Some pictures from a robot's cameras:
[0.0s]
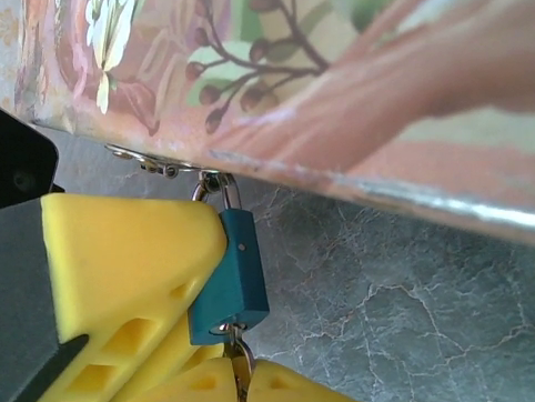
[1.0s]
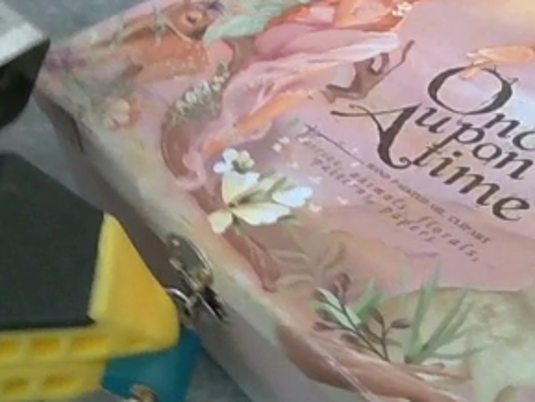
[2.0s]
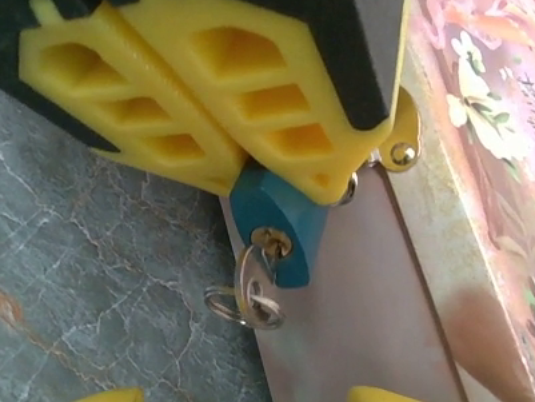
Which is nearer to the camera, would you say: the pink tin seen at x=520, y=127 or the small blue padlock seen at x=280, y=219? Comparing the pink tin seen at x=520, y=127 and the small blue padlock seen at x=280, y=219, the smaller distance from the camera belongs to the small blue padlock.
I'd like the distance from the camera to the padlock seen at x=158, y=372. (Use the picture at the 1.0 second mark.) The distance between the lens and the padlock seen at x=158, y=372 is 21.1 cm.
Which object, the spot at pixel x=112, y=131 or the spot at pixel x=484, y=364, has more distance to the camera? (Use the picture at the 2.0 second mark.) For the spot at pixel x=112, y=131 versus the spot at pixel x=484, y=364, the deeper object is the spot at pixel x=484, y=364.
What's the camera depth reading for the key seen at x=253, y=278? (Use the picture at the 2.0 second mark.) From the lens, the key seen at x=253, y=278 is about 9.6 cm away.
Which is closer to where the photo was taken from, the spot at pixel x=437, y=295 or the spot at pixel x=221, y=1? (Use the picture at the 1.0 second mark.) Checking the spot at pixel x=437, y=295 against the spot at pixel x=221, y=1, the one with less depth is the spot at pixel x=437, y=295.
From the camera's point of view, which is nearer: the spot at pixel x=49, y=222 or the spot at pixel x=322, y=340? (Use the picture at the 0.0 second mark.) In the depth comparison of the spot at pixel x=49, y=222 and the spot at pixel x=322, y=340, the closer one is the spot at pixel x=49, y=222.
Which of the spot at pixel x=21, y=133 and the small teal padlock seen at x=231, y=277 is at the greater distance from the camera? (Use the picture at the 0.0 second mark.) For the spot at pixel x=21, y=133 versus the small teal padlock seen at x=231, y=277, the deeper object is the spot at pixel x=21, y=133.
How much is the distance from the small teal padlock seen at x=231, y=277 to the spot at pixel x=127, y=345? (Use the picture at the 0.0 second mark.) The distance of the small teal padlock seen at x=231, y=277 from the spot at pixel x=127, y=345 is about 2.7 cm.
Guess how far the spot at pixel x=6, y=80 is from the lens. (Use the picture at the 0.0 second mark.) The spot at pixel x=6, y=80 has a depth from the camera of 64.1 cm.
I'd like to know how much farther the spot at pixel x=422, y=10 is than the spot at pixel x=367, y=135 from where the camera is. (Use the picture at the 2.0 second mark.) Relative to the camera, the spot at pixel x=422, y=10 is deeper than the spot at pixel x=367, y=135 by 6.2 cm.
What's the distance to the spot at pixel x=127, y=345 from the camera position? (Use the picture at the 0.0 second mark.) In camera coordinates, the spot at pixel x=127, y=345 has a depth of 9.1 cm.
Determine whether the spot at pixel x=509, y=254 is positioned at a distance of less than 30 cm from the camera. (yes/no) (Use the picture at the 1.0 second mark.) Yes
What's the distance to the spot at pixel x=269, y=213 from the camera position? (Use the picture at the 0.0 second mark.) The camera is separated from the spot at pixel x=269, y=213 by 18.1 cm.
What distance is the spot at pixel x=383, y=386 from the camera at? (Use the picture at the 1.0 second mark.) The distance from the camera to the spot at pixel x=383, y=386 is 18.8 cm.
